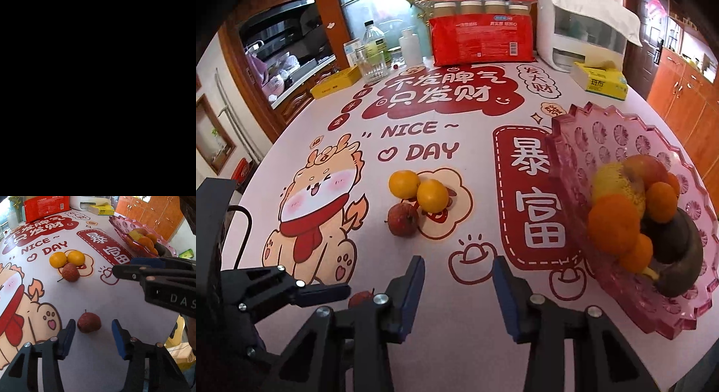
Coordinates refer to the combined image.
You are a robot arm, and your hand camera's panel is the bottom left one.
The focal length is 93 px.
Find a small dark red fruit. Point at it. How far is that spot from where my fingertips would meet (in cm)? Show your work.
Where the fingertips would meet: at (92, 322), depth ~ 13.1 cm
Small dark red fruit: at (89, 323), depth ~ 11.8 cm
Forward = object depth - fingertip depth = 11.8 - 13.1 = -1.3 cm
Right of the fingertips ~ -0.4 cm
Down from the fingertips ~ -0.2 cm
Straight-line distance = sqrt(forward**2 + right**2 + down**2) = sqrt((-1.3)**2 + (-0.4)**2 + (-0.2)**2) = 1.4 cm
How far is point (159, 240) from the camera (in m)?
0.252
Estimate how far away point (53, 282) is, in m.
0.161
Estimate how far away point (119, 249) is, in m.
0.235
